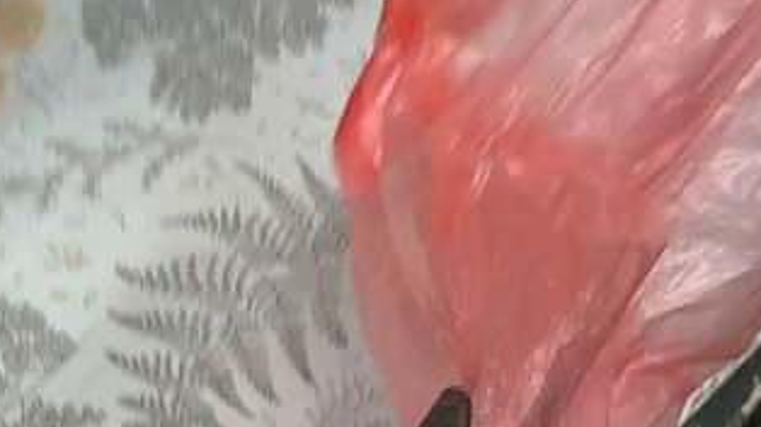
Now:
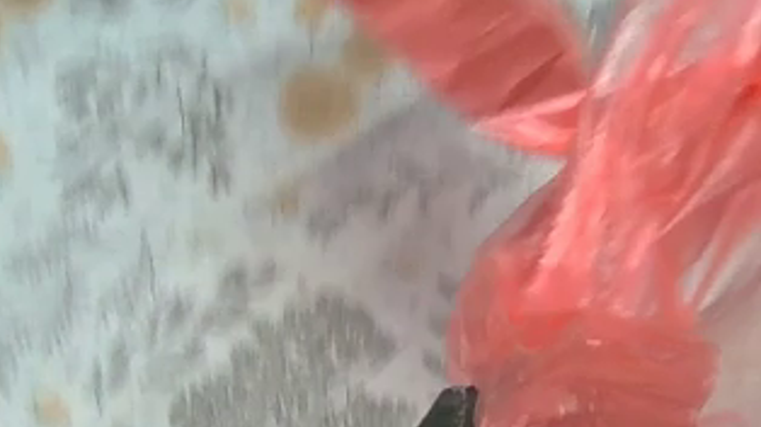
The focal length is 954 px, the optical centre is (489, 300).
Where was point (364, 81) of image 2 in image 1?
[7, 52]
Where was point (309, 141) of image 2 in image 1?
out of view
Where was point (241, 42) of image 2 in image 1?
out of view
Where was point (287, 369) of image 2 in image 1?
out of view
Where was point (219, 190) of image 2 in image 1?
out of view
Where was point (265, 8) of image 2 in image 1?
out of view
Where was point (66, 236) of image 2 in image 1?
out of view
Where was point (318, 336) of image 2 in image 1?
out of view
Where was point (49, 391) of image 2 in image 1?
out of view
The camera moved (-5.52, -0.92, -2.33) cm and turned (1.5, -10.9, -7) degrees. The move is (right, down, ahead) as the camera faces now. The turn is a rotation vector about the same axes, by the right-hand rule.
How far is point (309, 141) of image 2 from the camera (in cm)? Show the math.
Same point in image 1: out of view, so can't triangulate
Depth ~ 47.4 cm
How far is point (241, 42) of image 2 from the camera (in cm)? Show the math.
Same point in image 1: out of view, so can't triangulate
Depth ~ 48.4 cm
